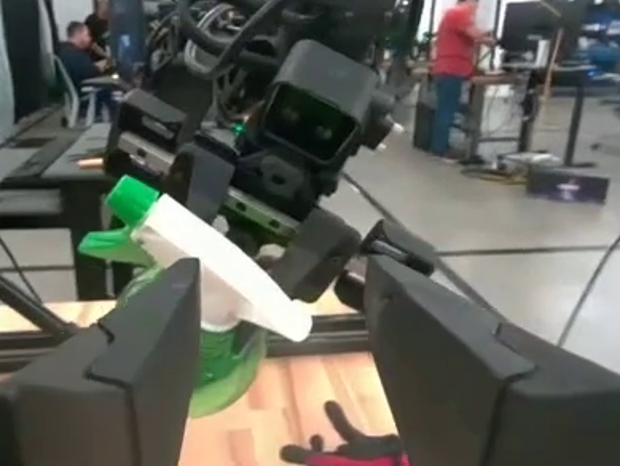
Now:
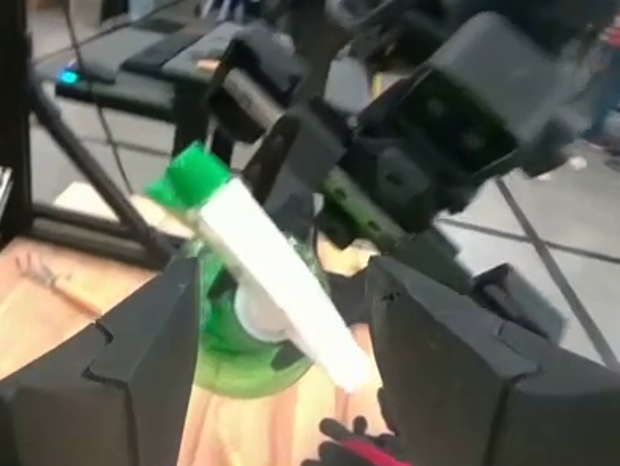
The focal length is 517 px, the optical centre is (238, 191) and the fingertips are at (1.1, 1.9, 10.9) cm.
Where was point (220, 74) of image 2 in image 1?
[108, 136]
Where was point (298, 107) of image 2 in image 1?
[186, 145]
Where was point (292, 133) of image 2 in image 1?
[188, 165]
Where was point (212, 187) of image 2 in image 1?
[149, 200]
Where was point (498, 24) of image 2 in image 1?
[312, 45]
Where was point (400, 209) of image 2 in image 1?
[289, 203]
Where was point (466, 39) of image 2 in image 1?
[295, 58]
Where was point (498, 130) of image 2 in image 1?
[338, 117]
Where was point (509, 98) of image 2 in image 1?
[338, 91]
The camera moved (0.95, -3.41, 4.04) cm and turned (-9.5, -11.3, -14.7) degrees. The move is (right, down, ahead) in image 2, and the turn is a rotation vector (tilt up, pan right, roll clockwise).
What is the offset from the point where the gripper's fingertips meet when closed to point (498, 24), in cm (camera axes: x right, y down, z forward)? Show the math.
Same point in image 1: (312, 45)
Lens distortion: small
Corrected for the turn = (312, 45) rotated by (9.5, 11.3, 14.7) degrees = (480, -23)
Shift in y = -23 − 24 = -47 px
Pixels from centre = -23 − 191 = -214 px
Depth = (focal length × move down − pixels from centre × move ahead) / shift = (517 × (-3.41) − (-214) × 4.04) / (-47) = (-1762.97 − (-864.56)) / (-47) = -898.41 / (-47) = 19.1 cm
Right of the camera = (x − centre x) × depth / focal length = (498 − 238) × 19.1 / 517 = 9.6 cm
Down from the camera = (y − centre y) × depth / focal length = (24 − 191) × 19.1 / 517 = -6.2 cm
Offset = (right, down, depth) − fingertips = (9.6, -6.2, 19.1) − (1.1, 1.9, 10.9) = (8.5, -8.1, 8.2) cm
Between the fingers? no
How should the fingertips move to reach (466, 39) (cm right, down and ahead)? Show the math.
Same point in image 1: (295, 58)
Lens distortion: small
Corrected for the turn = (295, 58) rotated by (9.5, 11.3, 14.7) degrees = (456, -12)
Shift in y = -12 − 39 = -51 px
Pixels from centre = -12 − 191 = -203 px
Depth = (focal length × move down − pixels from centre × move ahead) / shift = (517 × (-3.41) − (-203) × 4.04) / (-51) = (-1762.97 − (-820.12)) / (-51) = -942.85 / (-51) = 18.5 cm
Right of the camera = (x − centre x) × depth / focal length = (466 − 238) × 18.5 / 517 = 8.2 cm
Down from the camera = (y − centre y) × depth / focal length = (39 − 191) × 18.5 / 517 = -5.4 cm
Offset = (right, down, depth) − fingertips = (8.2, -5.4, 18.5) − (1.1, 1.9, 10.9) = (7.1, -7.3, 7.6) cm
Between the fingers? no
